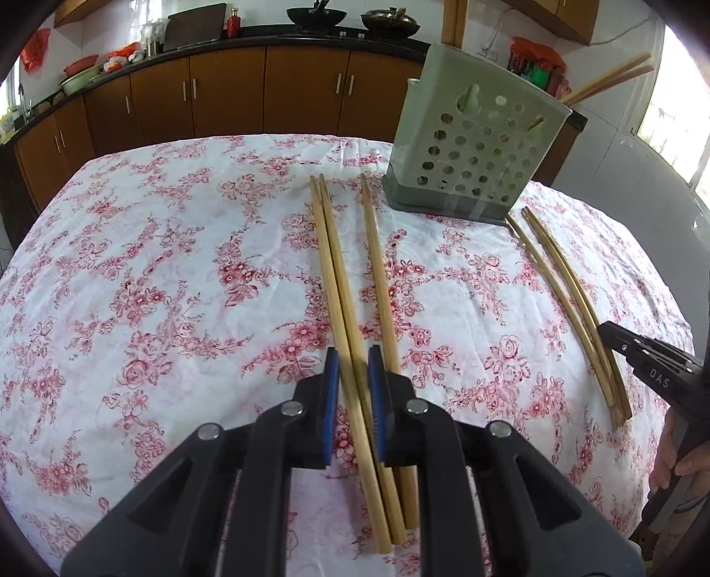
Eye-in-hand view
As seen in the photo, which lies farther from the camera: the spot at x=246, y=195 or the chopsticks at x=342, y=284? The spot at x=246, y=195, by depth.
Of the spot at x=514, y=327 and the spot at x=572, y=285, which sits deeper in the scene? The spot at x=572, y=285 sits farther back.
What depth would a depth sensor at the camera report for the flowered desk at x=133, y=275? Roughly 13.5 centimeters from the viewpoint.
